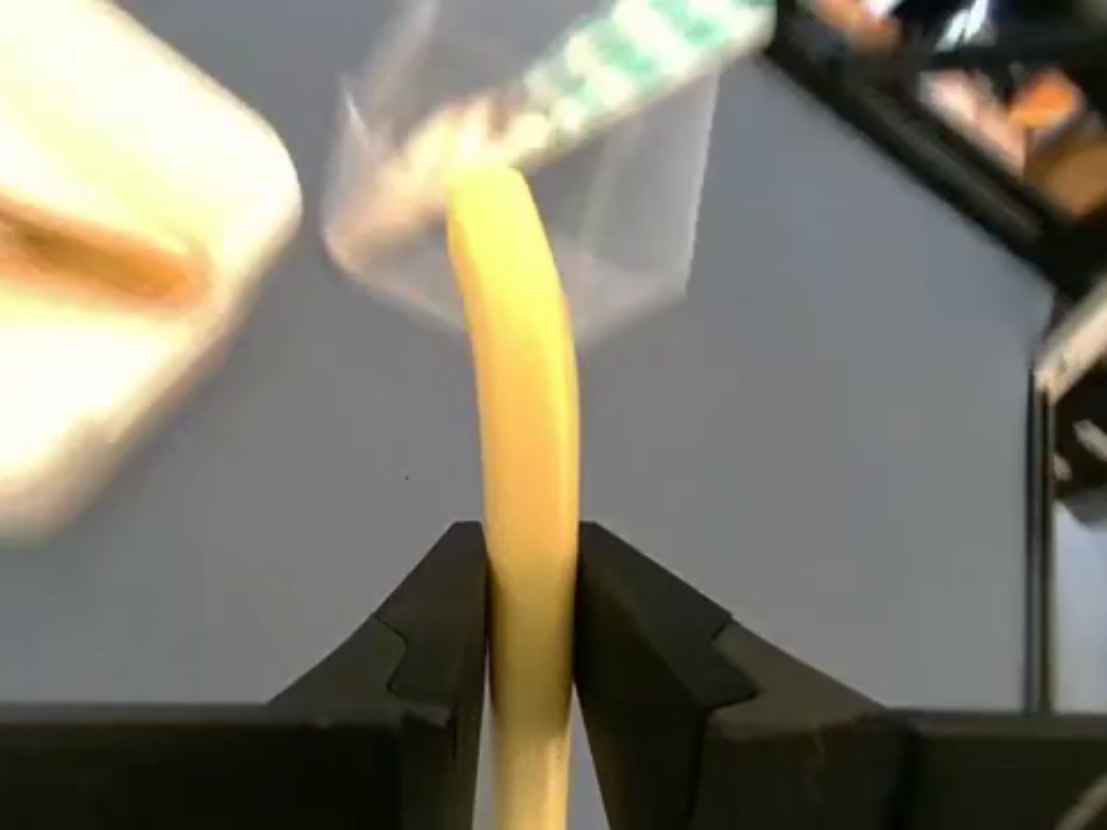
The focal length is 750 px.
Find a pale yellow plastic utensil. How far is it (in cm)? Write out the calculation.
Location: (508, 280)
Edges: (484, 501), (576, 494)
Size in pixels = sqrt((576 - 484)^2 + (501 - 494)^2) = 92 px
True size: about 1.1 cm
Depth = focal length * true size / size in pixels = 750 * 1.1 / 92 = 9.0 cm
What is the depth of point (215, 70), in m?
0.328
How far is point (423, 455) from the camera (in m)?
0.297
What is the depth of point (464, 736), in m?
0.066
